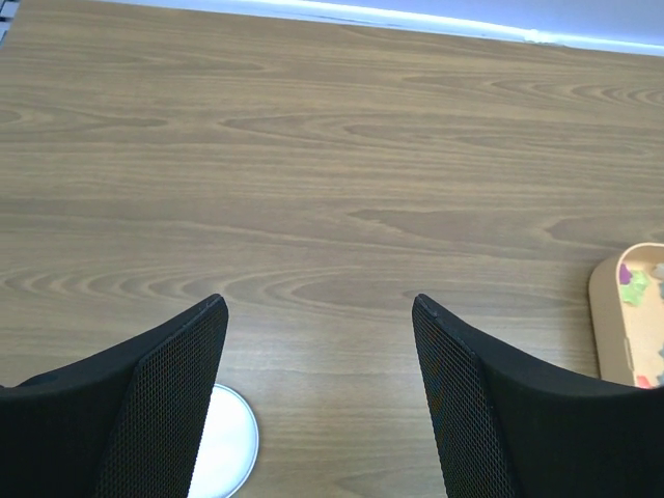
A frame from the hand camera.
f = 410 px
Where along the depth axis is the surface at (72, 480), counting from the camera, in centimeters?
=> Roughly 6.7 centimeters
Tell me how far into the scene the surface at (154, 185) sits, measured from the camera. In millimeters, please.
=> Roughly 369 millimeters
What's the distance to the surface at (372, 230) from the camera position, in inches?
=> Roughly 14.6 inches
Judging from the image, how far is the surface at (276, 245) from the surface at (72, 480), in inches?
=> Roughly 11.7 inches
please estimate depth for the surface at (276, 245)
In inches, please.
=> Roughly 14.1 inches
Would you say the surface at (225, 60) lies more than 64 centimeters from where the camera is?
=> No
